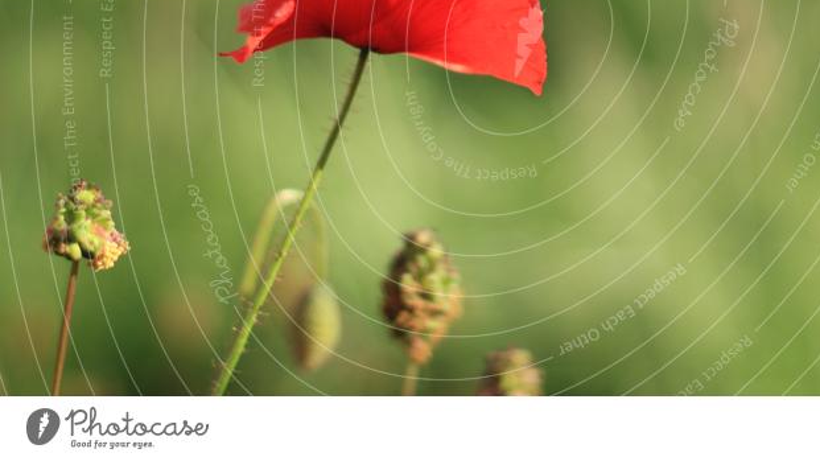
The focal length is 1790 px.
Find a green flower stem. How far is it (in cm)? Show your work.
Position in the image: (287, 238)
Endpoints: (215, 394), (369, 50)
Size in pixels = √((369 − 215)² + (394 − 50)²) = 377 px
Real size ≈ 6.7 cm
Distance = focal length × real size / size in pixels = 1790 × 6.7 / 377 = 31.8 cm
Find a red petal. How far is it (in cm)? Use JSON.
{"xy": [420, 3], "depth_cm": 33.5}
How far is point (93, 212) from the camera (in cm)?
33.0
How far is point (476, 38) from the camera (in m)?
0.338
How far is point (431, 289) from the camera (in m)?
0.342
